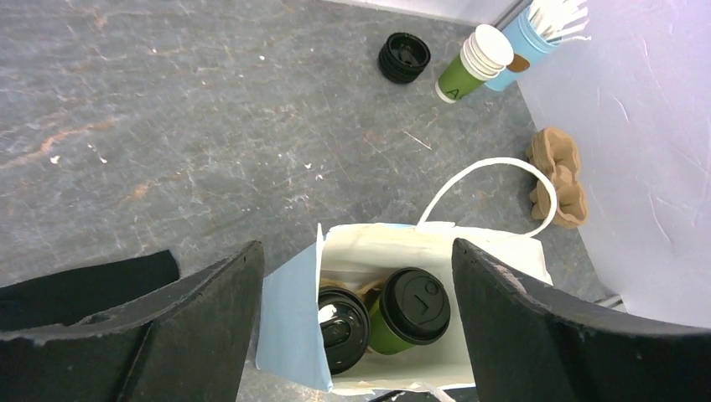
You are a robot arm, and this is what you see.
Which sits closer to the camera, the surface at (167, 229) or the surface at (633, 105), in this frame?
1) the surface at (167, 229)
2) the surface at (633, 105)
1
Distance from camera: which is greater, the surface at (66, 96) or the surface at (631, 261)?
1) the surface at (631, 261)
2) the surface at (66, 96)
1
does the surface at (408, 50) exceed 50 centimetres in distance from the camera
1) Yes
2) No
1
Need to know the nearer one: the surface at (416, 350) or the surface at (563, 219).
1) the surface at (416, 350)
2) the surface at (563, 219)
1
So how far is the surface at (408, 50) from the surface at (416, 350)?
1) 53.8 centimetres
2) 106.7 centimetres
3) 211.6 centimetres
1
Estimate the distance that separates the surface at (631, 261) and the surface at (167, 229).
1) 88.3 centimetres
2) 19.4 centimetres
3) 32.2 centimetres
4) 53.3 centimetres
1
